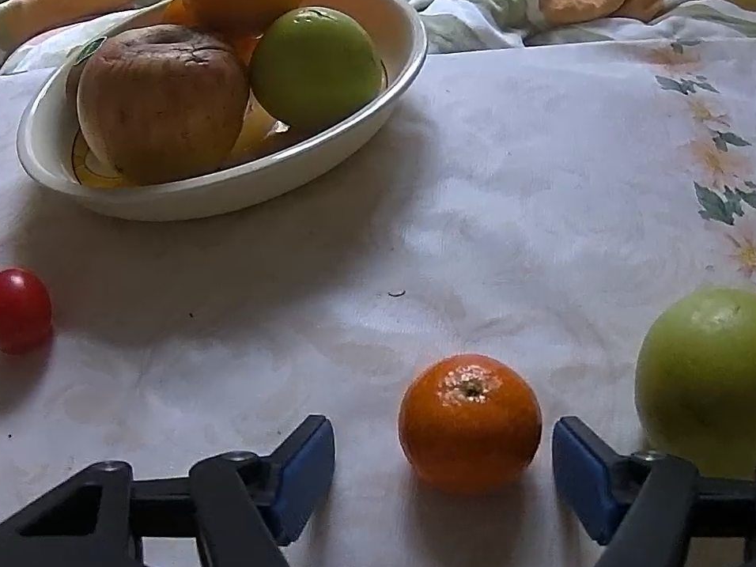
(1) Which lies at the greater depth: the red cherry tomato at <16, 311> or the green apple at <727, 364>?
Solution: the red cherry tomato
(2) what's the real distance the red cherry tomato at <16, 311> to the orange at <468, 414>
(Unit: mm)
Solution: approximately 158 millimeters
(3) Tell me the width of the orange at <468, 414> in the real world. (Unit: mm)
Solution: approximately 35 millimeters
